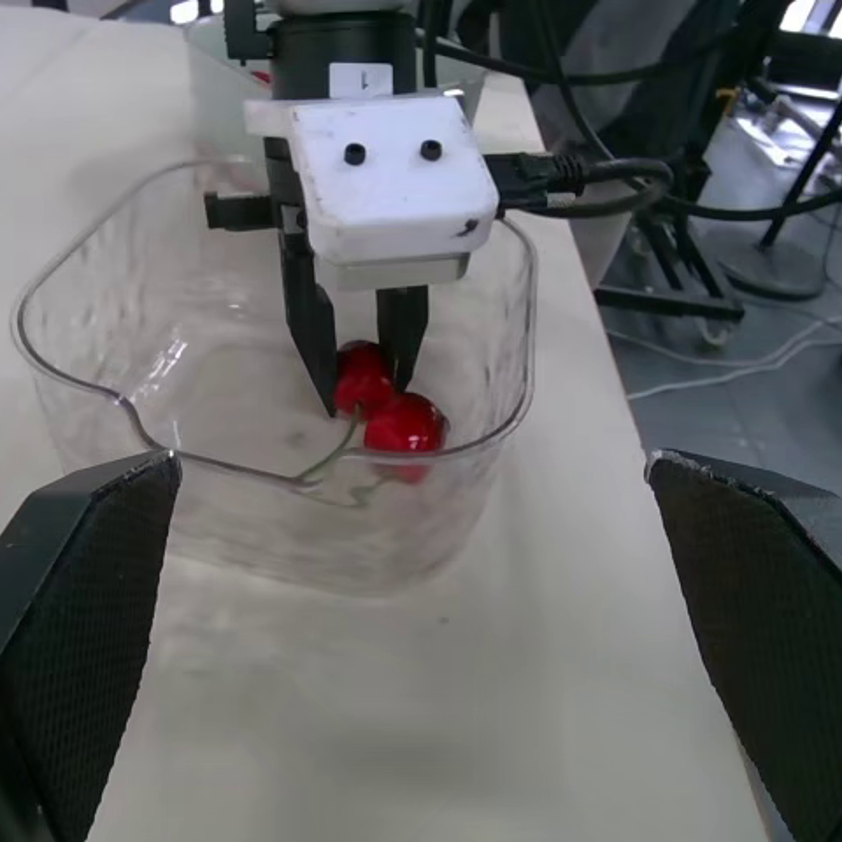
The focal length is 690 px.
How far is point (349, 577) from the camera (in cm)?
22.4
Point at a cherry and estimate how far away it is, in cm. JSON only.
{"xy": [363, 385], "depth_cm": 26.6}
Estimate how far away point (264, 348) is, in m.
0.31
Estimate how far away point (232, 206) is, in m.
0.25
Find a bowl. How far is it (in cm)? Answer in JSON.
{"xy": [153, 341], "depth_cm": 30.1}
